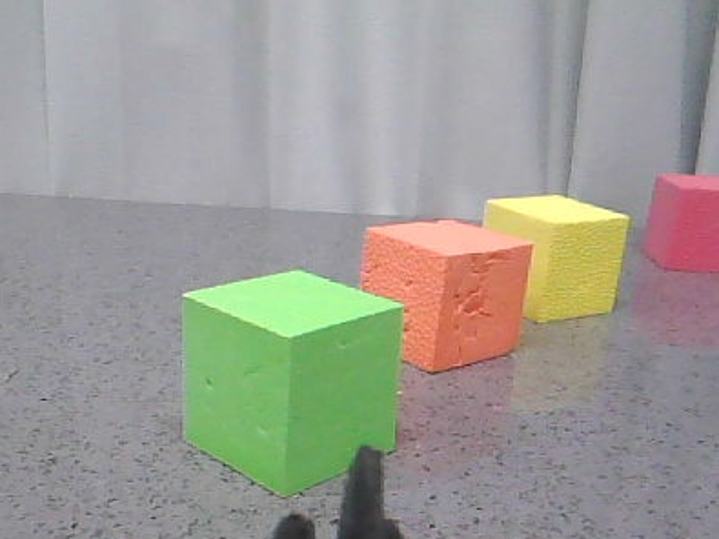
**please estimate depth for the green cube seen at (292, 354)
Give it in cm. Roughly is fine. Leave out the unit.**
30

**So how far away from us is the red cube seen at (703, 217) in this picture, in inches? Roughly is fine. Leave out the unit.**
25

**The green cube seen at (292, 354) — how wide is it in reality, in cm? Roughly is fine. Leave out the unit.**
8

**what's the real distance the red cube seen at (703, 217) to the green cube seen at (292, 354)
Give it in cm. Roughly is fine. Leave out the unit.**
44

